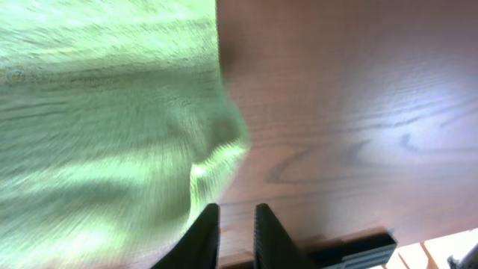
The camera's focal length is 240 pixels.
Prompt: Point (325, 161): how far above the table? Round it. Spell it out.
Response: Zero centimetres

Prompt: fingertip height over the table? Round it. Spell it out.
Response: Fourteen centimetres

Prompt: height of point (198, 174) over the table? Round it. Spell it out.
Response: Two centimetres

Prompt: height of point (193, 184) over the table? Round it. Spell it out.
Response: Two centimetres

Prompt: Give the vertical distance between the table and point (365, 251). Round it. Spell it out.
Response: Two centimetres

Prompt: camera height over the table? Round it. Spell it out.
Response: Twenty centimetres

